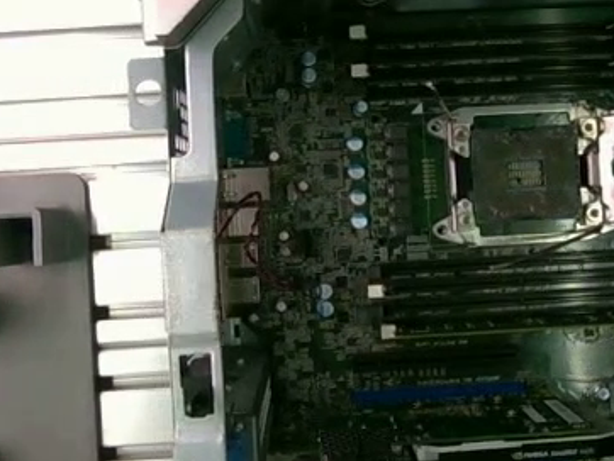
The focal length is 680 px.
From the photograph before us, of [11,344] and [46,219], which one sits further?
[11,344]

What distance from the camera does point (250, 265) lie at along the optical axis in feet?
1.148

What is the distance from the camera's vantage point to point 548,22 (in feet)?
1.168

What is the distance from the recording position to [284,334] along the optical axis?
36.4 centimetres

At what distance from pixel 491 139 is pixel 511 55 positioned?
0.048m

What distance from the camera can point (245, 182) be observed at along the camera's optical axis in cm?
33.2

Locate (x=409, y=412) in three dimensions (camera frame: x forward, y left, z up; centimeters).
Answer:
(33.5, -5.0, -8.9)

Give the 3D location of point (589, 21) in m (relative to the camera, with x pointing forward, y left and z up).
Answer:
(0.357, -0.154, 0.114)

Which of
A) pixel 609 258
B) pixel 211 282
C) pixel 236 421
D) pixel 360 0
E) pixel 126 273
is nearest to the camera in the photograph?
pixel 211 282

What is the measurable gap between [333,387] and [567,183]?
16.7 cm

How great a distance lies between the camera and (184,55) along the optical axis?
22.7 centimetres

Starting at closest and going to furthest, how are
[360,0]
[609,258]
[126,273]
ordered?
[360,0] → [609,258] → [126,273]

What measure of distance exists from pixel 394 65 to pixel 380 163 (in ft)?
0.175

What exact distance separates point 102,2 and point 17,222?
13.4 centimetres

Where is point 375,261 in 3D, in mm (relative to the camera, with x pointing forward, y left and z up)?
(362, -37, -17)

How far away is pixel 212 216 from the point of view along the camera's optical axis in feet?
0.705

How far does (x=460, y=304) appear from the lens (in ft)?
1.189

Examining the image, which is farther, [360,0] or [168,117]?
[360,0]

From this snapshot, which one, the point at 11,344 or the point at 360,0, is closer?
the point at 360,0

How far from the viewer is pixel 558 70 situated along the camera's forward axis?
1.175ft

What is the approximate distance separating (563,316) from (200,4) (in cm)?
25.6

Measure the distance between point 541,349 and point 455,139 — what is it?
0.403 ft

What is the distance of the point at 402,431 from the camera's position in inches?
12.31
